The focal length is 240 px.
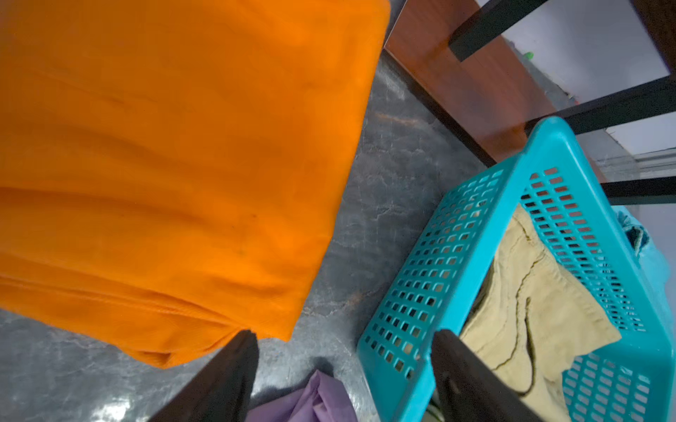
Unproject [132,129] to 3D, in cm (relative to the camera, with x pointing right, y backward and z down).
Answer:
(-11.3, -12.9, -4.0)

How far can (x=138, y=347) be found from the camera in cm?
13.9

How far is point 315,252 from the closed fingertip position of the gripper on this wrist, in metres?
0.09

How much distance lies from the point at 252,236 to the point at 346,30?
14.8 centimetres

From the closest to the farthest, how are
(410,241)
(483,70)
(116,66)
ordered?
1. (116,66)
2. (410,241)
3. (483,70)

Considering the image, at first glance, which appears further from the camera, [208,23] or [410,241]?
[410,241]

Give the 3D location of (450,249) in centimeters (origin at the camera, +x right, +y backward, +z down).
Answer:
(8.7, -18.5, 3.0)

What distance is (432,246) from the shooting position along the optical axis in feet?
0.69

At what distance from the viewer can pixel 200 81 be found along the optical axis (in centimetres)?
14.4

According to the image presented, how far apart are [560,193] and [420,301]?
16.5cm

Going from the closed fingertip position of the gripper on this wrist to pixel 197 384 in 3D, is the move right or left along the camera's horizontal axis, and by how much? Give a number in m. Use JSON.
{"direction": "left", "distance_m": 0.042}

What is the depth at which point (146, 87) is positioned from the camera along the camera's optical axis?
13.3cm

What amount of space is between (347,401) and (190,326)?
12.7cm

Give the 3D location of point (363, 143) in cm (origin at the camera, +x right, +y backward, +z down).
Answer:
(2.4, -22.8, -5.8)

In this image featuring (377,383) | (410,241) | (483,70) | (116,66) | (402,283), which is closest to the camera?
(116,66)

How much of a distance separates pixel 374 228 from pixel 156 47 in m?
0.20

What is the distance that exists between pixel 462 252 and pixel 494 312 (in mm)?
55

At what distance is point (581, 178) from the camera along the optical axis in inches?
7.72

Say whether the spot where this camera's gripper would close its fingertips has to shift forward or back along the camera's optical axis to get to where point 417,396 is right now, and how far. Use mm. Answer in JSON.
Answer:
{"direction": "forward", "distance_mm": 29}

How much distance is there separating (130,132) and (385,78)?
215 millimetres

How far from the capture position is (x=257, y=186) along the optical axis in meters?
0.15

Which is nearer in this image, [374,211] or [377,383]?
[377,383]

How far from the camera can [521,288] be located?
23.6 centimetres

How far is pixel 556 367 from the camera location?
271 mm

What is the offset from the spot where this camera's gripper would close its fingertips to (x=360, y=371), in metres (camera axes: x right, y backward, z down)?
(0.020, -0.120, 0.089)

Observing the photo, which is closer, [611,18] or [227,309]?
[227,309]

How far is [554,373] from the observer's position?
0.27 m
